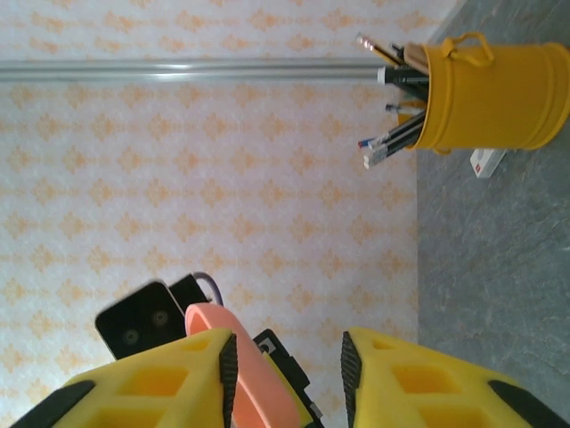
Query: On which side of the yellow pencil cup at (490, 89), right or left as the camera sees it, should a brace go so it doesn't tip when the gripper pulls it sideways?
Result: left
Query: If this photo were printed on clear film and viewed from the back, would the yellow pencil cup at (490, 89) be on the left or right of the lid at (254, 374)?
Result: left
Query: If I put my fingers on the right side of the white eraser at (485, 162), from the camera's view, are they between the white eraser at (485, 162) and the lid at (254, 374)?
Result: no
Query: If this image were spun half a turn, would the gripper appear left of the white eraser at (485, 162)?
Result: no
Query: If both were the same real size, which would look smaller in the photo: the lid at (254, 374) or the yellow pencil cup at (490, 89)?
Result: the yellow pencil cup
